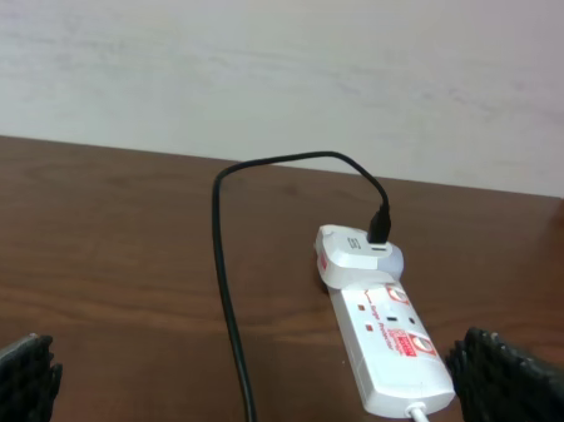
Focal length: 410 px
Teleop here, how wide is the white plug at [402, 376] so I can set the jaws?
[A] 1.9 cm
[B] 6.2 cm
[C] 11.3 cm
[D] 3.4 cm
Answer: [B]
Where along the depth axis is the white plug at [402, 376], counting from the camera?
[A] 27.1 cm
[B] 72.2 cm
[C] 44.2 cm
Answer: [A]
